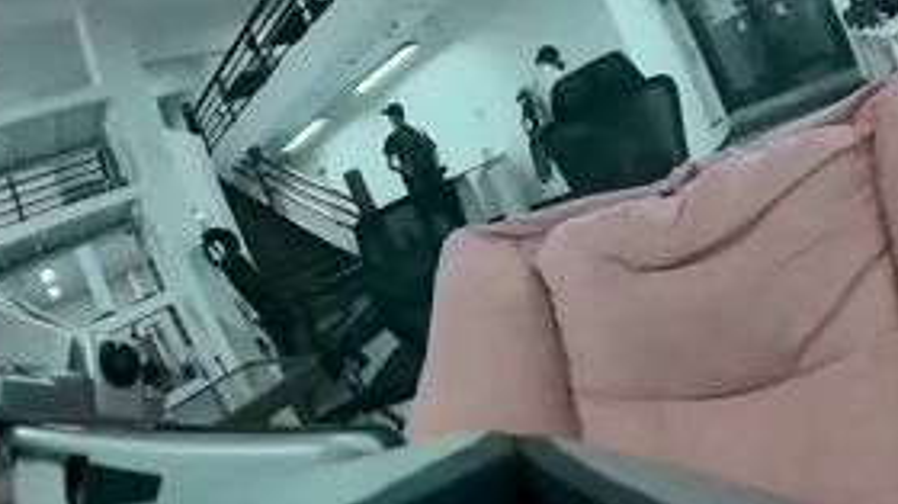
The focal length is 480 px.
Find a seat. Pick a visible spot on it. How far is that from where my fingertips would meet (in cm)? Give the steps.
Where the fingertips would meet: at (488, 431), depth ≈ 10.7 cm
Seat: at (620, 133), depth ≈ 176.2 cm
Ahead = object depth − fingertip depth = 176.2 − 10.7 = 165.5 cm
Right of the fingertips ≈ 38.8 cm
Down from the fingertips ≈ -31.6 cm
Total distance = √(ahead² + right² + down²) = √(165.5² + 38.8² + (-31.6)²) = 172.9 cm
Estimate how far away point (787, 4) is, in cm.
490.8
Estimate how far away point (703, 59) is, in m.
5.57
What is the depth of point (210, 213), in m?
4.03
